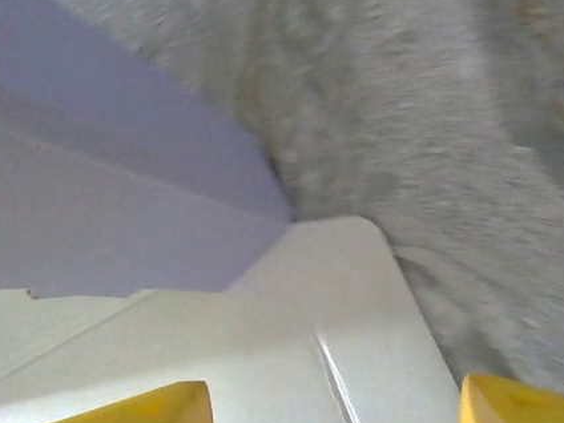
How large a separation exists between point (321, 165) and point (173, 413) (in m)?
0.135

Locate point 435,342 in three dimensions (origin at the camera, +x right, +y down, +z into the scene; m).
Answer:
(0.050, 0.043, 0.166)

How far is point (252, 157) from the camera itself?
0.657 ft

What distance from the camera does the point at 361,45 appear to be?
210 millimetres

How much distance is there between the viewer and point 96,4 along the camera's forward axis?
286mm

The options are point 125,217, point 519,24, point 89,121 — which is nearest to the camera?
point 89,121

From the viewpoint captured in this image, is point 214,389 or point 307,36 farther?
point 307,36

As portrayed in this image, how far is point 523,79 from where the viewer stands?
0.583 feet

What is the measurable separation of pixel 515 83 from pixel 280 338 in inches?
4.92

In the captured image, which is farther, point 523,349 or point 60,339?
point 60,339

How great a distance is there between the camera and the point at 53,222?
0.116 metres

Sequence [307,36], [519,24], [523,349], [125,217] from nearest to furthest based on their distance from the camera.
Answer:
[125,217], [523,349], [519,24], [307,36]

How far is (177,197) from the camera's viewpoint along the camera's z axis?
0.449 ft

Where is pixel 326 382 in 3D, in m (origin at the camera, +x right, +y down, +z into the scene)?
(0.015, 0.059, 0.177)

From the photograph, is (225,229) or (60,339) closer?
(225,229)

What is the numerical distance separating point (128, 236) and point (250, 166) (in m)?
0.066

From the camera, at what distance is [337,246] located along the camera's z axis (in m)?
0.190

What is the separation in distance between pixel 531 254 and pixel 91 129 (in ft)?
0.438

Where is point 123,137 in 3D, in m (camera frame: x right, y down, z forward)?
(-0.035, -0.016, 0.118)

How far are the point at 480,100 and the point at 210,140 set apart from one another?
9.7 centimetres

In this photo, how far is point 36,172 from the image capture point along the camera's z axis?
4.03 inches

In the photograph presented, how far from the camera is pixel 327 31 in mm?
219

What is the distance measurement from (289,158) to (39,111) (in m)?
0.122
